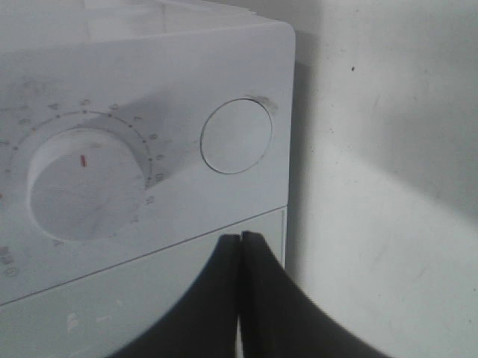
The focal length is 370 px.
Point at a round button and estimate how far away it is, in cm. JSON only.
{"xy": [237, 136], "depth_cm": 16.4}
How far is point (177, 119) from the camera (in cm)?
14.7
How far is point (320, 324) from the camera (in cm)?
6.9
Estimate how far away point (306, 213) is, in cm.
21.4
